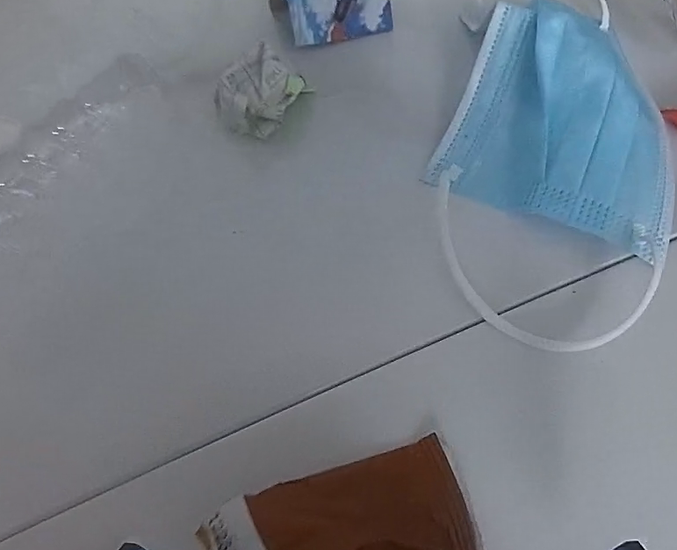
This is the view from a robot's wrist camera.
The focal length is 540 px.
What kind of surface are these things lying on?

A smooth, pale grey surface, likely a tabletop.

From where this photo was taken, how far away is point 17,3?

0.438 meters

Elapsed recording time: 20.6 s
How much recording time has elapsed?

The elapsed recording time is 20.6 seconds.

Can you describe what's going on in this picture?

Several pieces of litter are scattered on a pale grey surface with a dark seam running diagonally across it. There is a blue disposable face mask with white ear loops, a crumpled pale wad, a brown wrapper, some clear plastic and part of a small blue printed box. The tips of what look like dark gripper fingers just show at the bottom edge.

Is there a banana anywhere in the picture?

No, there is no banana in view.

